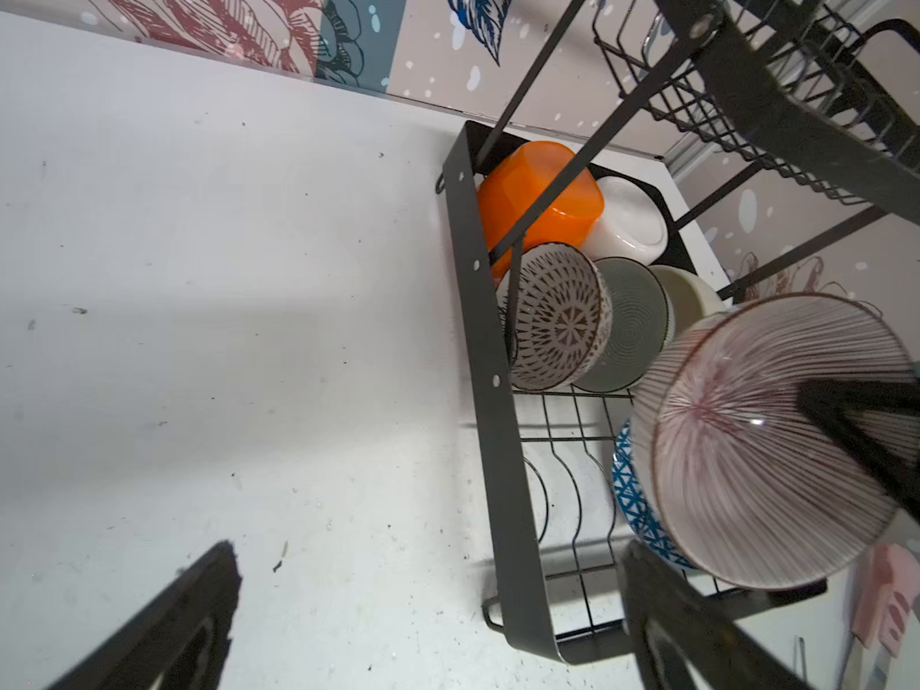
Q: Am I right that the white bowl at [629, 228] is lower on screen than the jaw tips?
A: no
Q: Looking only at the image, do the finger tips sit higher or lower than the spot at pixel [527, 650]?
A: higher
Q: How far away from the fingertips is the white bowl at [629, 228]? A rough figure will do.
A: 40 cm
